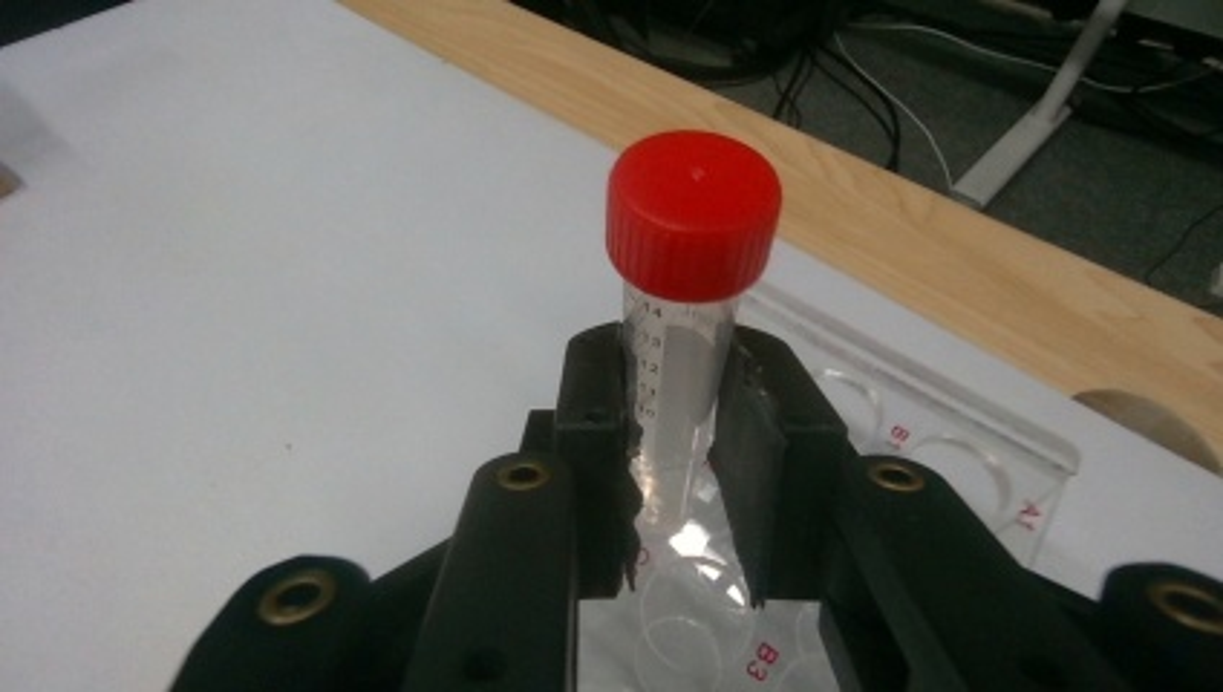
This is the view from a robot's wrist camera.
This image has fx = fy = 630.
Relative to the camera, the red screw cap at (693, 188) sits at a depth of 6.1 cm.
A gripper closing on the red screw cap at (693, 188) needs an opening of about 1.6 cm.
